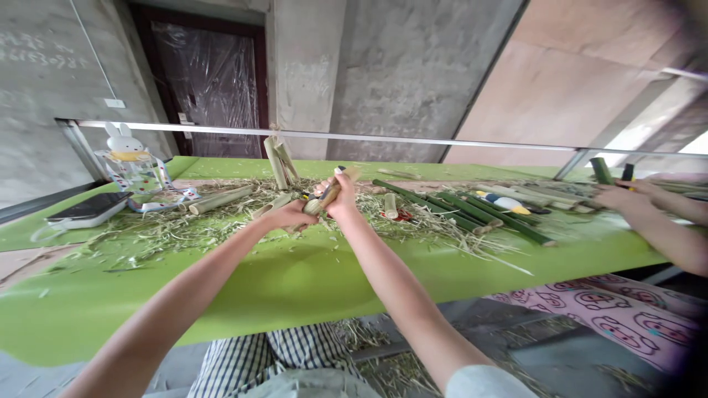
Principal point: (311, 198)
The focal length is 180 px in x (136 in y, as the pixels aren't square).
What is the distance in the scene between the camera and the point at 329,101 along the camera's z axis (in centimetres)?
161.9

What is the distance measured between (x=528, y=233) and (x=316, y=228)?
55.5 centimetres

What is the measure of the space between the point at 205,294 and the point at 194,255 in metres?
0.12

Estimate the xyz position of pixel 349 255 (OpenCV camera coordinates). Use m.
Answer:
(0.073, 0.145, 0.336)

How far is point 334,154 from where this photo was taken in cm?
242.9

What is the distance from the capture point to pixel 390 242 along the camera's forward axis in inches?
15.26

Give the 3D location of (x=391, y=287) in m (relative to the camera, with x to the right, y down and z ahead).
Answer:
(0.122, 0.178, 0.265)

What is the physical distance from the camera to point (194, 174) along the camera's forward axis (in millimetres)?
833

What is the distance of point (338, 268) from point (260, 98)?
2.17 m

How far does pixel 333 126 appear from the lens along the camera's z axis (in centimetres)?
223.0

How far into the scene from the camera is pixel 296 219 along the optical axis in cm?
31.7

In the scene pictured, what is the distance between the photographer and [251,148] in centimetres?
212.3

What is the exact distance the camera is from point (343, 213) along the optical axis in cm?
33.1

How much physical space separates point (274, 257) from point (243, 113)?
2141mm

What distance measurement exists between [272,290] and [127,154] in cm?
61.6

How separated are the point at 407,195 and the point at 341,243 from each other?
46.0cm

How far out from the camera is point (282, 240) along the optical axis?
37.4 centimetres

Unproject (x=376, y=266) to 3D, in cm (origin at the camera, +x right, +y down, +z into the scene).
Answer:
(10.5, 14.8, 28.4)
